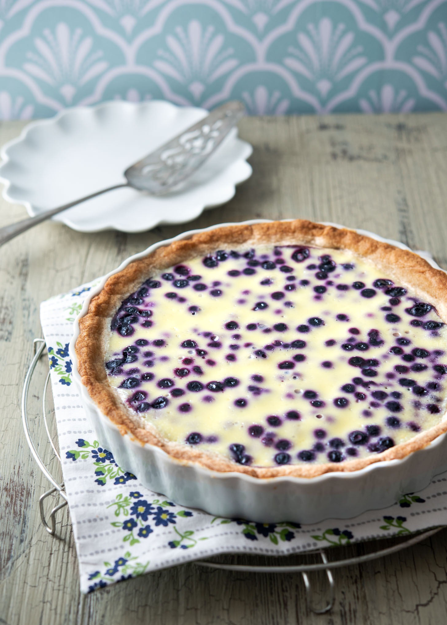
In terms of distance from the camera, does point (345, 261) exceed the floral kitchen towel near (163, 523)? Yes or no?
Yes
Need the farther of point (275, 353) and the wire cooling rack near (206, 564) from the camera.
Point (275, 353)
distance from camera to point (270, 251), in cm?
87.7 cm
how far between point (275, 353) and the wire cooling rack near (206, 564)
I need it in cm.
17.7 cm
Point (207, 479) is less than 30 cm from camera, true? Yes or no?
No
